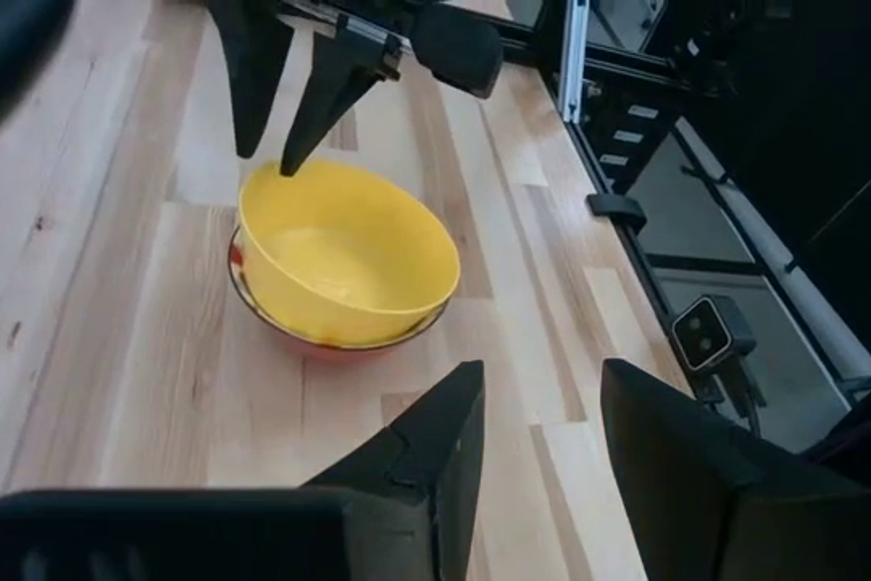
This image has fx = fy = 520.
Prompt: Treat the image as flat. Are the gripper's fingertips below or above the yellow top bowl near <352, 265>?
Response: Below.

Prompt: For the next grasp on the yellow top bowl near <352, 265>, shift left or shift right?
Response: Left.

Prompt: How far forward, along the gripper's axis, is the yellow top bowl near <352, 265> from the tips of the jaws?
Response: Approx. 0.214 m.

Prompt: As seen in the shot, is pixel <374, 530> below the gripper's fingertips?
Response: Yes.

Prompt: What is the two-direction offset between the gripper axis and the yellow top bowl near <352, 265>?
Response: Left: 0.103 m, then down: 0.037 m.

